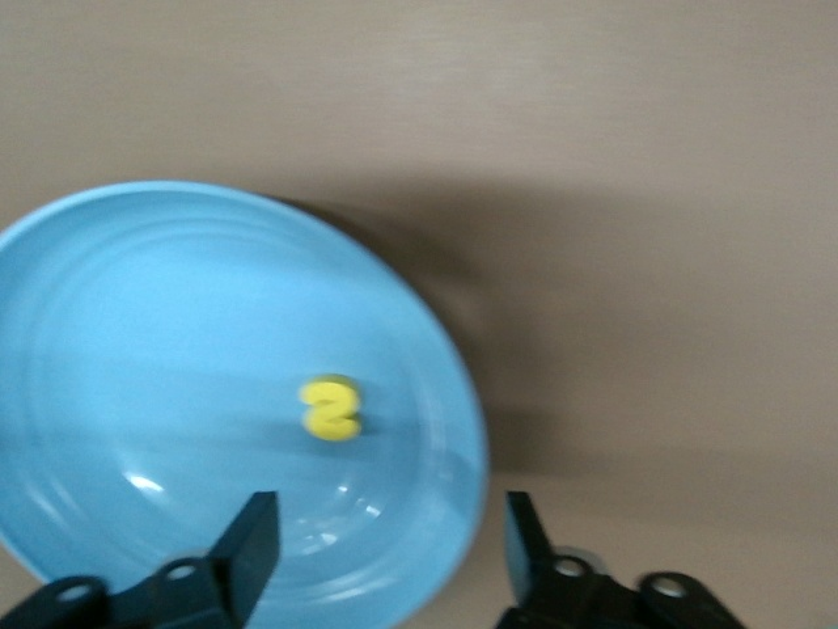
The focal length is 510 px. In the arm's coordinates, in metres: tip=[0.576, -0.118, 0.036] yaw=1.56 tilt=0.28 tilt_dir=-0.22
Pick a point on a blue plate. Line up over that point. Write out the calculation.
Blue plate: at (144, 328)
Going straight down, the gripper lands at: (400, 456)
Gap right in the picture: about -0.092 m
Gap up in the picture: about 0.051 m
Picture right, in the arm's axes = (cos(yaw), sin(yaw)) = (cos(1.56), sin(1.56)) = (0.011, 1.000)
Picture up, in the arm's axes = (-sin(yaw), cos(yaw)) = (-1.000, 0.011)
Move = gap right * picture right + gap up * picture up = -0.092 * (0.011, 1.000) + 0.051 * (-1.000, 0.011) = (-0.052, -0.091) m
Goal = tip + move = (0.576, -0.118) + (-0.052, -0.091) = (0.524, -0.209) m
Distance to move = sqrt((-0.052)^2 + (-0.091)^2) = 0.105 m
Lined up before the move (within 0.02 m)? 0.105 >= 0.02, so no
